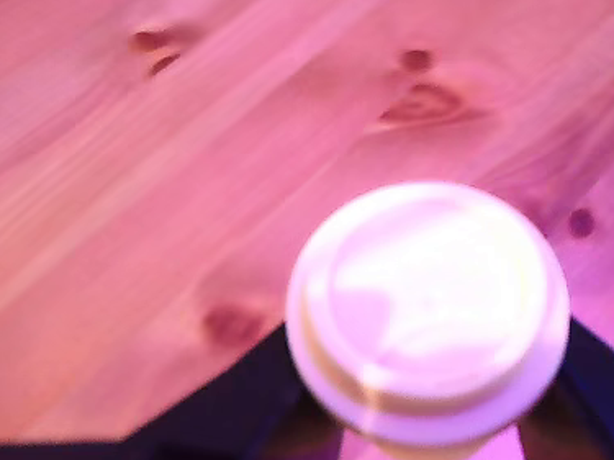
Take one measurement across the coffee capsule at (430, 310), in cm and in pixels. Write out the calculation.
Real size: about 3.2 cm
Edges: (331, 410), (524, 218)
Size in pixels = sqrt((524 - 331)^2 + (410 - 218)^2) = 272 px
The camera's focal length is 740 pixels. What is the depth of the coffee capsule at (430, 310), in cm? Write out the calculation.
Distance = focal length * real size / size in pixels = 740 * 3.2 / 272 = 8.7 cm
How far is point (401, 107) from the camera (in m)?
0.35
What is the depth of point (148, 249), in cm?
30.7
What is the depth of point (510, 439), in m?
0.27
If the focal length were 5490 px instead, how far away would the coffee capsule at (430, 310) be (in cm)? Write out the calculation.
Distance = focal length * real size / size in pixels = 5490 * 3.2 / 272 = 64.6 cm
